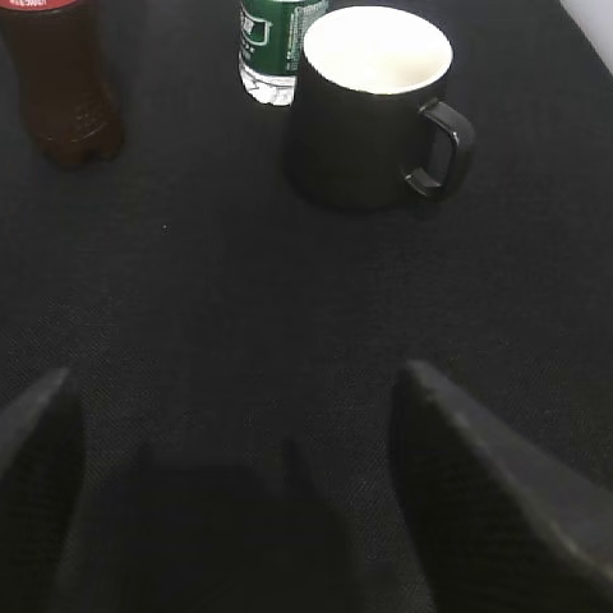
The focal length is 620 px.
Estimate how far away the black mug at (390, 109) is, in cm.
34.7
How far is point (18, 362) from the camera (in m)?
0.325
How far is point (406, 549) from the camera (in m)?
0.272
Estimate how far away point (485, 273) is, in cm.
35.9
